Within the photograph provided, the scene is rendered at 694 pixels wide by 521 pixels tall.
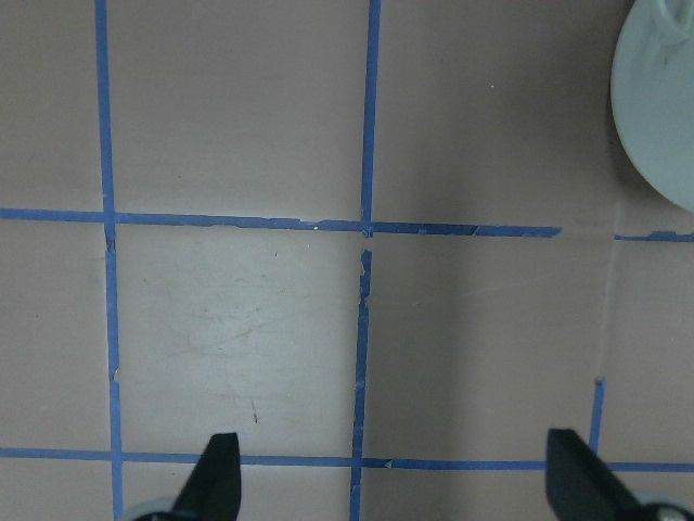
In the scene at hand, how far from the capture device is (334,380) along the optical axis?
492 millimetres

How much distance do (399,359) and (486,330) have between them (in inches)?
3.50

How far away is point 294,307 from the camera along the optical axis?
1.573 ft

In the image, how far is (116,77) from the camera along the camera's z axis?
0.44 m

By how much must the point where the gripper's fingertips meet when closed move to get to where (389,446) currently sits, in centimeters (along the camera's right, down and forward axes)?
(2.6, 13.0, 34.4)

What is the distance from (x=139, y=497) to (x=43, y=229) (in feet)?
0.92

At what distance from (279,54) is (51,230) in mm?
264

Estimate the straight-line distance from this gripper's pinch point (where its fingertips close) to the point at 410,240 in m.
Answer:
0.32

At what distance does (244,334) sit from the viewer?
1.583ft

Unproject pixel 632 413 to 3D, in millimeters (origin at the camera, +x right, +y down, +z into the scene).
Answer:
(283, 155, 504)

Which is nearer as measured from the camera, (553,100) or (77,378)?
(553,100)

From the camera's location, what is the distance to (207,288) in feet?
1.56

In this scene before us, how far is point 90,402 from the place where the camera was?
0.49 m

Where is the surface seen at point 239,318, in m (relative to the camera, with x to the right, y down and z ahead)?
(-0.108, 0.056, 0.480)

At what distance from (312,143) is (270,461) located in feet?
1.04

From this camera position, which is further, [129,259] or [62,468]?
[62,468]

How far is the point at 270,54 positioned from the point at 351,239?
17.9 cm

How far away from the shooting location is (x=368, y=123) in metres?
0.45

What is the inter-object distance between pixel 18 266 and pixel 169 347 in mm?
158

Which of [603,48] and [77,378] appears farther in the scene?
[77,378]

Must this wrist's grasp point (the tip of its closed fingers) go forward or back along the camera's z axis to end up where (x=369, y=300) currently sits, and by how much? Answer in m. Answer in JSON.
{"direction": "forward", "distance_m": 0.319}

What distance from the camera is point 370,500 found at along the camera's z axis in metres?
0.51

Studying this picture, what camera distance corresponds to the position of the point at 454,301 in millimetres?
482

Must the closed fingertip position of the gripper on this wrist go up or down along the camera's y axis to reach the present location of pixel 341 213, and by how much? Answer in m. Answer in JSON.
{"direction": "up", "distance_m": 0.102}

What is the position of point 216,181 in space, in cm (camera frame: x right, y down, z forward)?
(-12.4, -7.1, 46.0)
